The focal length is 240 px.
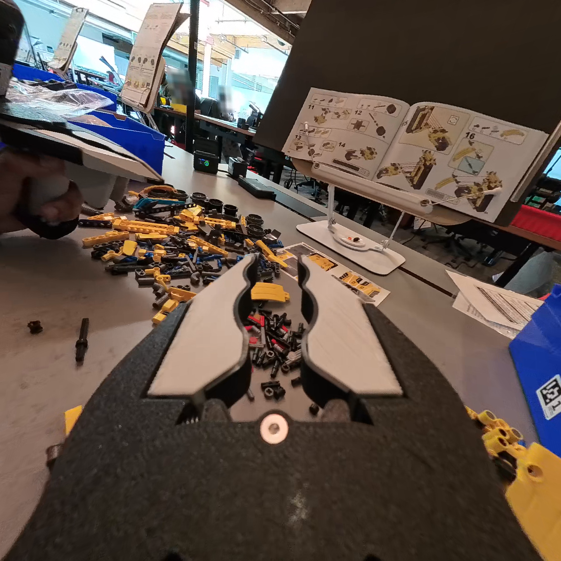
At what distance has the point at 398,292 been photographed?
40.2cm

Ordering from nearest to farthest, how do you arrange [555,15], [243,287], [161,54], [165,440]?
[165,440] → [243,287] → [555,15] → [161,54]

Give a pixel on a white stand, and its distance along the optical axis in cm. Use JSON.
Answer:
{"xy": [349, 246], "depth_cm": 50.8}

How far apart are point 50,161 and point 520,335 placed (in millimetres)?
594

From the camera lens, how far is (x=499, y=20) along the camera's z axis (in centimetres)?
32.5

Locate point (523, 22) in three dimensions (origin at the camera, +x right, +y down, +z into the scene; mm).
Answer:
(326, -346, 316)

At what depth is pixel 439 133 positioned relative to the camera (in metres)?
0.35

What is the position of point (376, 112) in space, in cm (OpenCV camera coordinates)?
(15.9, -27.8, 38.9)

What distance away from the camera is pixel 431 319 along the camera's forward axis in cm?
35.8

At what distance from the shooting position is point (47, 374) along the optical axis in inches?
6.62

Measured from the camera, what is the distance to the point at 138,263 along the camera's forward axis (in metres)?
0.29

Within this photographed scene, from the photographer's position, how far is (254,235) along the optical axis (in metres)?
0.43

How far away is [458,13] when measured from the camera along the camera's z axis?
344 mm

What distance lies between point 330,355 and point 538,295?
2.56 metres

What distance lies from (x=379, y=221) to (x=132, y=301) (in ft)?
13.91

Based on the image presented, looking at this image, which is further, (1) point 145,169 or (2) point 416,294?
(2) point 416,294

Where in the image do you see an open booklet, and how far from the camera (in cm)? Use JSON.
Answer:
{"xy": [410, 148], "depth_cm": 36.6}

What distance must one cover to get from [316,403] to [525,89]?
49.8 centimetres

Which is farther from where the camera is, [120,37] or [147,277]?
[120,37]
